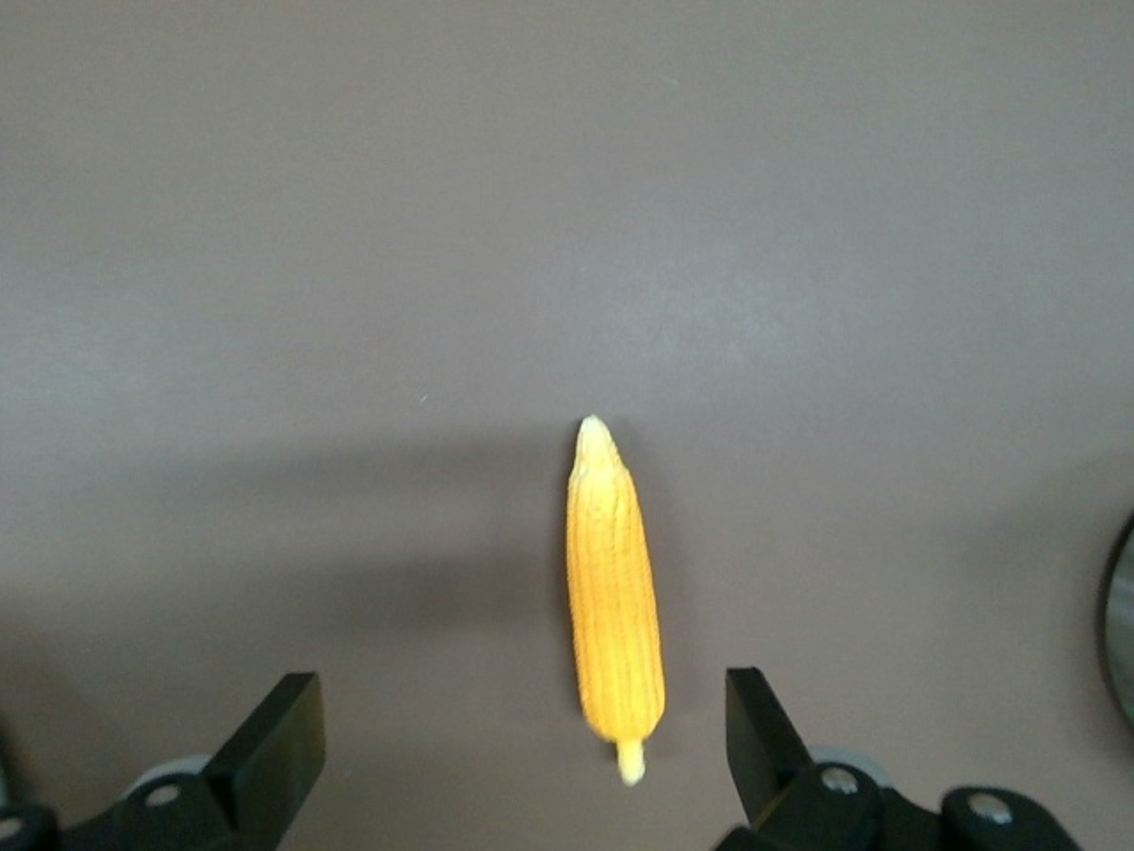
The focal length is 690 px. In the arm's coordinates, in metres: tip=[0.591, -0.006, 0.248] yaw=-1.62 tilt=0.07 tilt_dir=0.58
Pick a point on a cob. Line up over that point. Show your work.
Cob: pixel (612, 596)
Where the gripper would land: (564, 512)
Gap right in the picture ≈ 0.025 m
Gap up in the picture ≈ -0.043 m
Picture right, in the arm's axes = (cos(yaw), sin(yaw)) = (cos(-1.62), sin(-1.62)) = (-0.049, -0.999)
Picture up, in the arm's axes = (-sin(yaw), cos(yaw)) = (0.999, -0.049)
Move = gap right * picture right + gap up * picture up = 0.025 * (-0.049, -0.999) + (-0.043) * (0.999, -0.049) = (-0.044, -0.023) m
Target = tip + move = (0.591, -0.006) + (-0.044, -0.023) = (0.547, -0.029) m
Distance to move = sqrt((-0.044)^2 + (-0.023)^2) = 0.050 m
Lined up already (within 0.02 m)? 0.050 >= 0.02, so no
